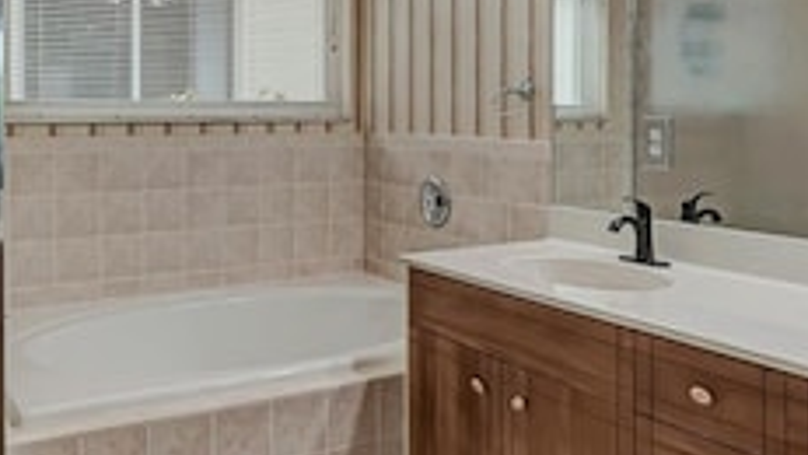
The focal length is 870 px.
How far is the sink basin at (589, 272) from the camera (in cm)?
211.7
